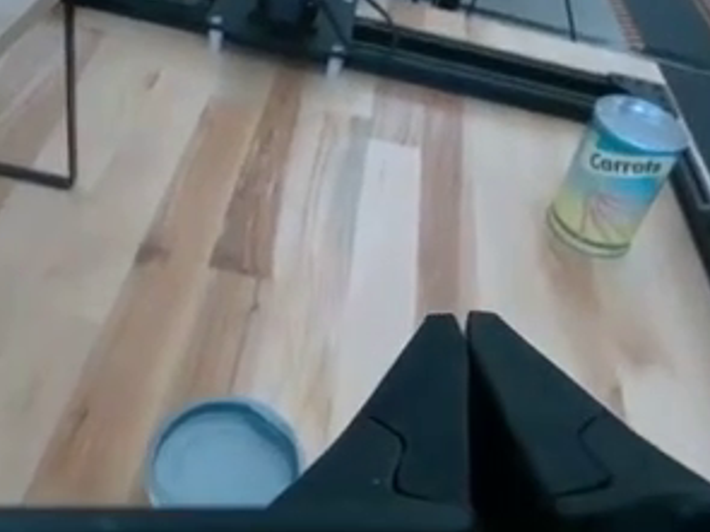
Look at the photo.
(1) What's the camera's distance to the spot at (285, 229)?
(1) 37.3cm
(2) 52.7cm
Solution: 2
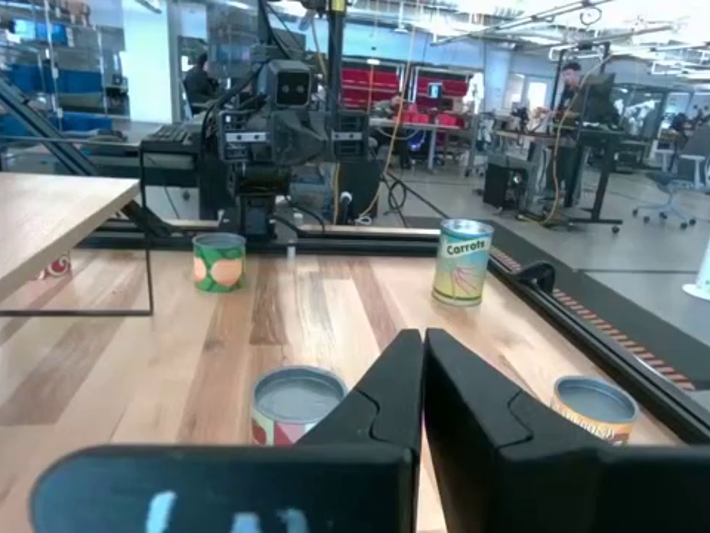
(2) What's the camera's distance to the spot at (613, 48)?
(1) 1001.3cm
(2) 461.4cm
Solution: 2
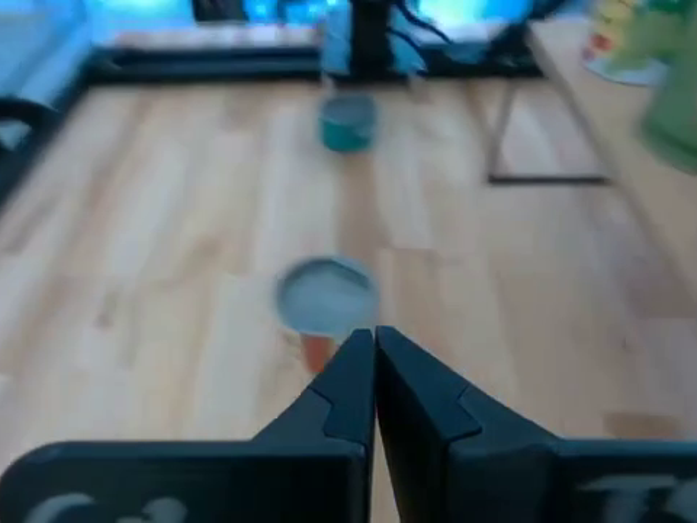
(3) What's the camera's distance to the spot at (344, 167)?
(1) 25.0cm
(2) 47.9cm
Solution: 2
